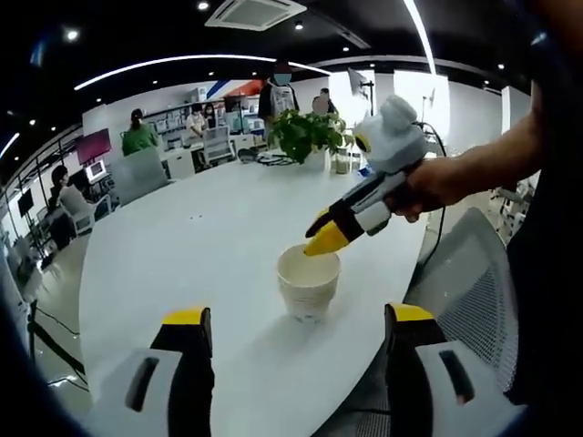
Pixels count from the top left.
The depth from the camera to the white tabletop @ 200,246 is 0.441 m.
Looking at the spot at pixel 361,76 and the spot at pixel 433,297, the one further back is the spot at pixel 361,76.
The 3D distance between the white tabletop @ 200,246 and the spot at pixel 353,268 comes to 0.365 m.
